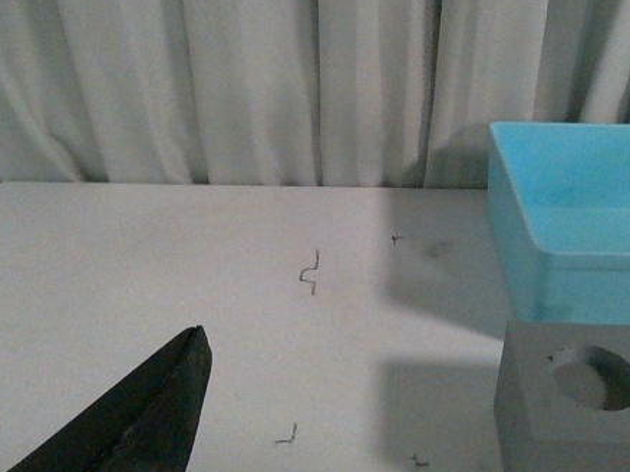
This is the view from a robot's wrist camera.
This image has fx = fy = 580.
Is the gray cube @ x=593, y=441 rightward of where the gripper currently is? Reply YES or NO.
YES
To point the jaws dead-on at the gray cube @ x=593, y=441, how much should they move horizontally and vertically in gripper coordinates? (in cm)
10.1 centimeters to the right, 17.6 centimeters down
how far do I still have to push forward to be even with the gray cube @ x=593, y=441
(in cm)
11.5 centimeters
